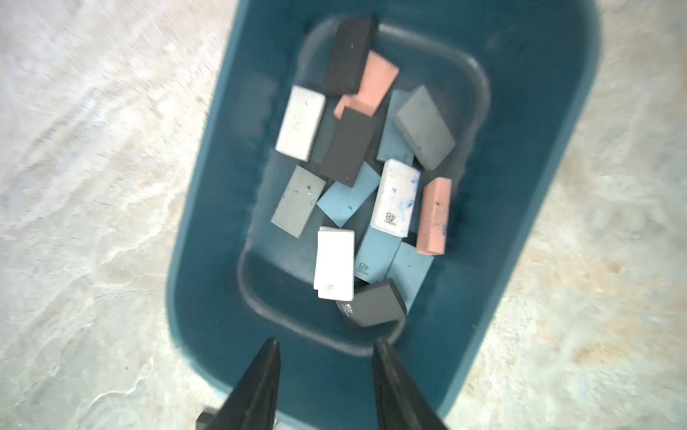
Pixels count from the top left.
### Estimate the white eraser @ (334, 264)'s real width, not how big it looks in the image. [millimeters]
About 26 mm, judging by the image.

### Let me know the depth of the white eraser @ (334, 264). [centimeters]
About 16.4 cm.

